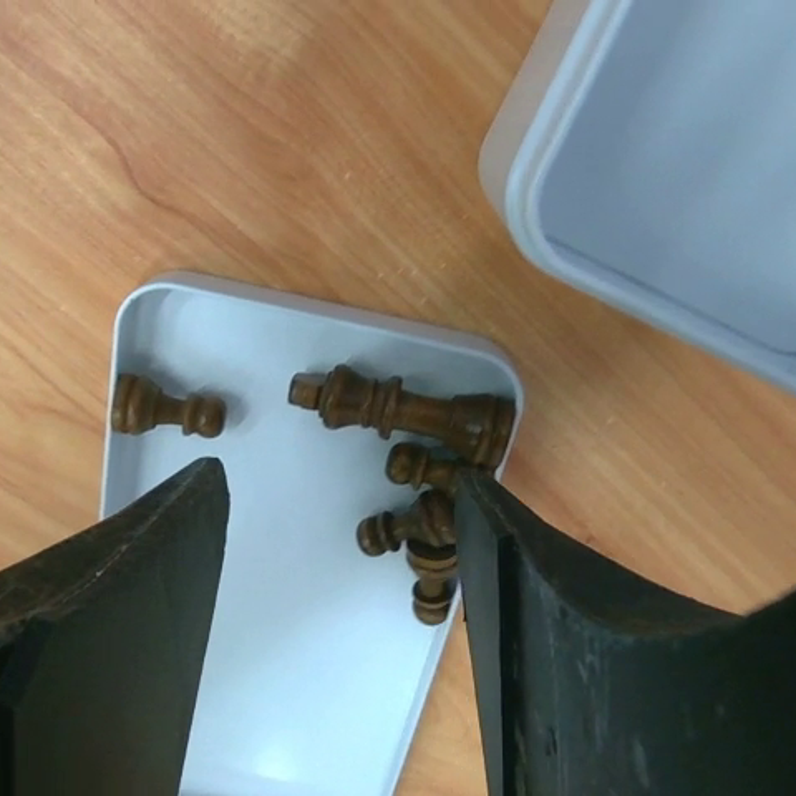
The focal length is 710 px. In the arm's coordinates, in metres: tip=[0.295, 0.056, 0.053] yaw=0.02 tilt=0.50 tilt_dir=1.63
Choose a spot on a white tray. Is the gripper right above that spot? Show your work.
White tray: at (322, 650)
Spot straight below the gripper: (345, 425)
Gap right in the picture ≈ -0.010 m
Gap up in the picture ≈ -0.083 m
Picture right, in the arm's axes = (cos(yaw), sin(yaw)) = (cos(0.02), sin(0.02)) = (1.000, 0.020)
Picture up, in the arm's axes = (-sin(yaw), cos(yaw)) = (-0.020, 1.000)
Move = gap right · picture right + gap up · picture up = -0.010 · (1.000, 0.020) + (-0.083) · (-0.020, 1.000) = (-0.008, -0.083) m
Target = tip + move = (0.295, 0.056) + (-0.008, -0.083) = (0.287, -0.027) m
Length of the move = √((-0.008)² + (-0.083)²) = 0.083 m
Lined up (within 0.02 m)? 0.083 ≥ 0.02, so no
